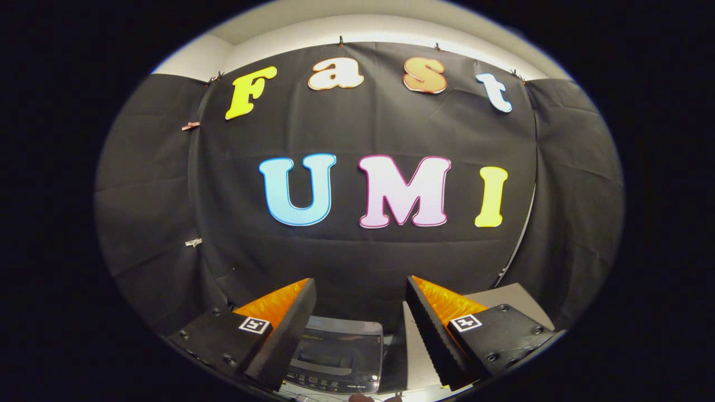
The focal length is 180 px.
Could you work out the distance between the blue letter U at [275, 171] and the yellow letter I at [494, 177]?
940 millimeters
